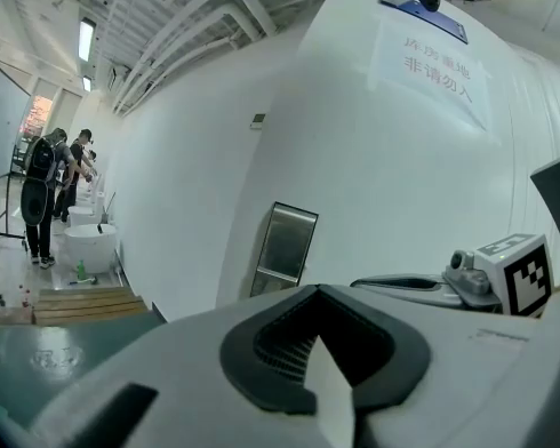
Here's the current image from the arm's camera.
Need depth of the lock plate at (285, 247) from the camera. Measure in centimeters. 26.7 cm.
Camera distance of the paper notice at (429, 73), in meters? Around 0.190 m.
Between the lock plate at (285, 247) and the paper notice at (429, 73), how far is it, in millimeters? Just about 455 mm.
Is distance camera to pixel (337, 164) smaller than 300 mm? Yep
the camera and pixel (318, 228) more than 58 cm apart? Nope
